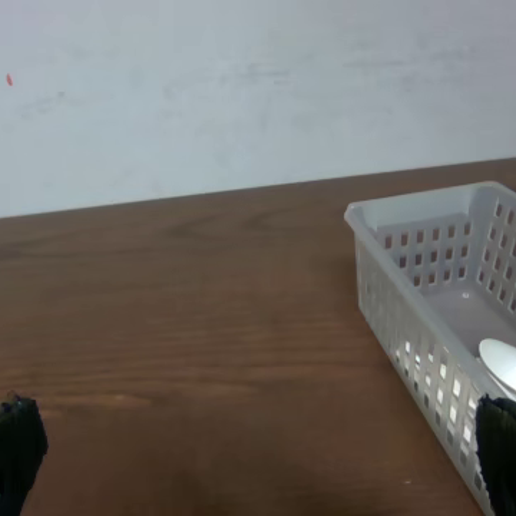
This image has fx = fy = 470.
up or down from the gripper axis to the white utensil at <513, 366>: down
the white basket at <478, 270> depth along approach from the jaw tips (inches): 11
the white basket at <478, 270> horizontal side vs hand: right
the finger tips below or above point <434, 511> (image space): above
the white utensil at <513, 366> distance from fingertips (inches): 11
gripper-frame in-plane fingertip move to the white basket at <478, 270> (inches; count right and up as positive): (7, -4)
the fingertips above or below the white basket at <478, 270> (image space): below
